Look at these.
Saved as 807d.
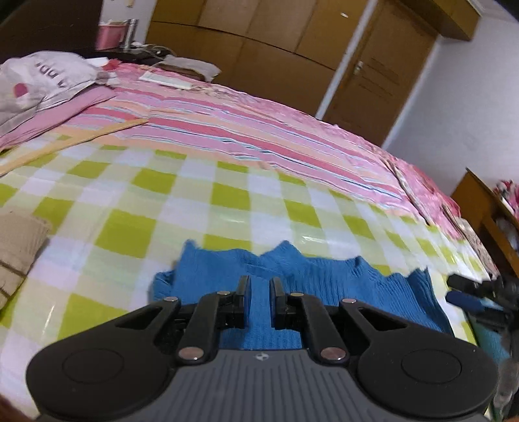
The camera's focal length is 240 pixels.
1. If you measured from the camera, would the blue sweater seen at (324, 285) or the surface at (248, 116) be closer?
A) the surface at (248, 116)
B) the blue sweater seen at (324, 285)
B) the blue sweater seen at (324, 285)
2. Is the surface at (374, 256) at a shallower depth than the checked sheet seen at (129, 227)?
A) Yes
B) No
B) No
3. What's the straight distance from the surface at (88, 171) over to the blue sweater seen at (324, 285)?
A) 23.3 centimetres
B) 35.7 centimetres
B) 35.7 centimetres
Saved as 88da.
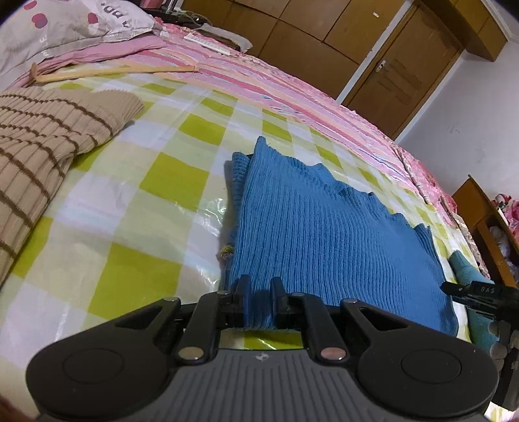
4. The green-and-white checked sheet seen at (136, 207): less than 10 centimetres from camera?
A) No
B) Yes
A) No
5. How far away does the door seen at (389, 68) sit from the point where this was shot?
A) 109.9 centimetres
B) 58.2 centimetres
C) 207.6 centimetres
C) 207.6 centimetres
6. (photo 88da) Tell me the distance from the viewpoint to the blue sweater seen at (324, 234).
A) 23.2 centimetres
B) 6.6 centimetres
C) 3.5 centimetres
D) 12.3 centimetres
A) 23.2 centimetres
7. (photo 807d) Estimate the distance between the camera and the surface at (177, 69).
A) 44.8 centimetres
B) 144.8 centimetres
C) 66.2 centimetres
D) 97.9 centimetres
D) 97.9 centimetres
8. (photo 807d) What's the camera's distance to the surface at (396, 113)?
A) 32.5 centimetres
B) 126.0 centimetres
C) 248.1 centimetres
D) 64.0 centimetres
C) 248.1 centimetres
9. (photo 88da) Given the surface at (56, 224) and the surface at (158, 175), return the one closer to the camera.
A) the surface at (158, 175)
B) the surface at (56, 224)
B) the surface at (56, 224)
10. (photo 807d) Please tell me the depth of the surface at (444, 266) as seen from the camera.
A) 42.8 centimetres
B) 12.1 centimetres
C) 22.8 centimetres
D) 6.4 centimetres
A) 42.8 centimetres
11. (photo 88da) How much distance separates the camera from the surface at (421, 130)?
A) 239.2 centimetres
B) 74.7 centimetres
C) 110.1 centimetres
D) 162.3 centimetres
A) 239.2 centimetres
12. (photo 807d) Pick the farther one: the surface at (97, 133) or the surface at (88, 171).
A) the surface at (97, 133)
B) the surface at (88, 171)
A) the surface at (97, 133)
